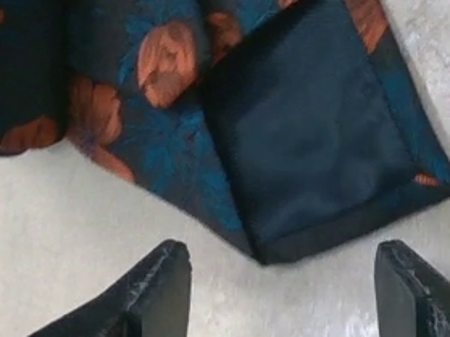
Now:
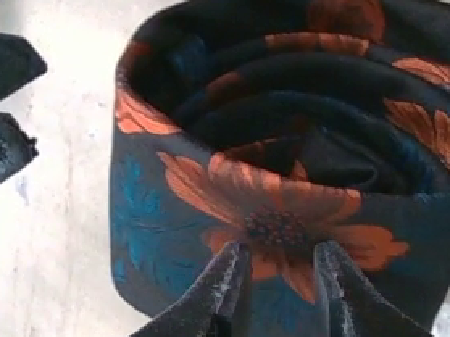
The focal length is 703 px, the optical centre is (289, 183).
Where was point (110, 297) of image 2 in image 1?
out of view
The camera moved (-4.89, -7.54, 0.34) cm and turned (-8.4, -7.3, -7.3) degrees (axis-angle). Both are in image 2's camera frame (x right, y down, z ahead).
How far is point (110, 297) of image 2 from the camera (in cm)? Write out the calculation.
Match in image 1: out of view, so can't triangulate
Estimated depth ≈ 33.3 cm
